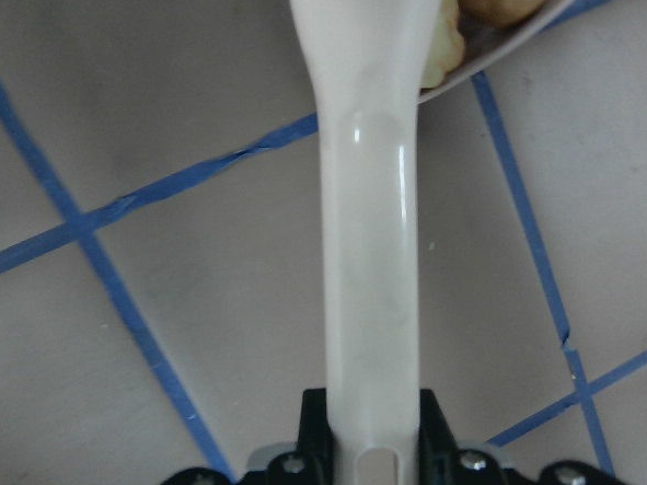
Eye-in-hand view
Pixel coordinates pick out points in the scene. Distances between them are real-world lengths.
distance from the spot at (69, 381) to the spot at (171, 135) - 6 in
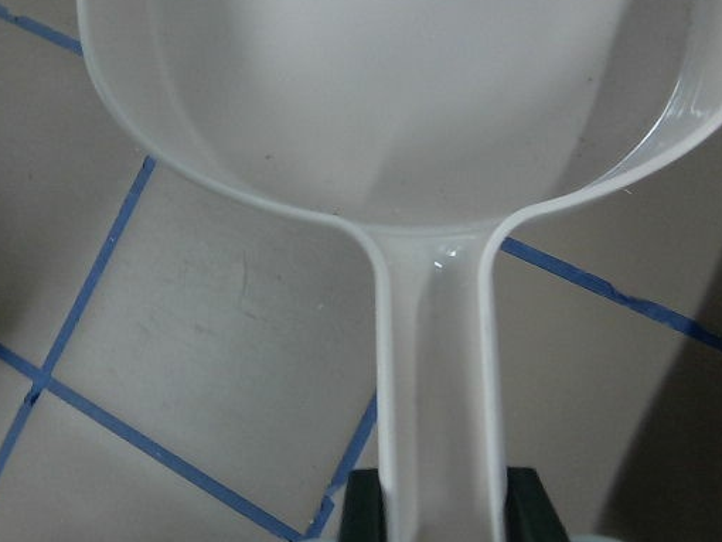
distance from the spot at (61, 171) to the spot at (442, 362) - 18 in
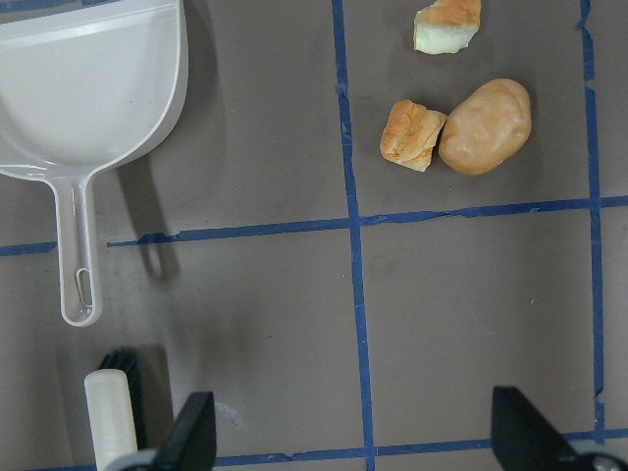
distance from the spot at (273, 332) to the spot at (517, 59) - 14 in
